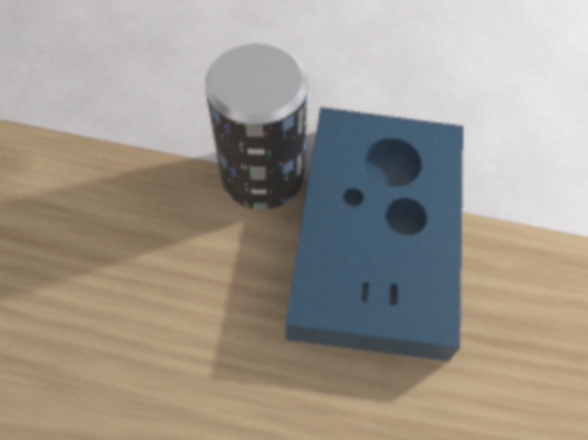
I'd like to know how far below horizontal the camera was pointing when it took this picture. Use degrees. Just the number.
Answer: 63
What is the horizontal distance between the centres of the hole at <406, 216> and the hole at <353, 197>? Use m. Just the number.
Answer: 0.04
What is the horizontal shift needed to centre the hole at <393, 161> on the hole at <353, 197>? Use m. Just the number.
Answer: 0.04
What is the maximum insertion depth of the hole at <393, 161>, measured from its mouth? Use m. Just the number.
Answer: 0.02
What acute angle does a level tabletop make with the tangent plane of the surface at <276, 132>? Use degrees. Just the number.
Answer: 90
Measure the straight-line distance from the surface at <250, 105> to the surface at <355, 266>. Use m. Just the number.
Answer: 0.13
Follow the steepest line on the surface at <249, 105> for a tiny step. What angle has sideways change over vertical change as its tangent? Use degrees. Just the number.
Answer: 88
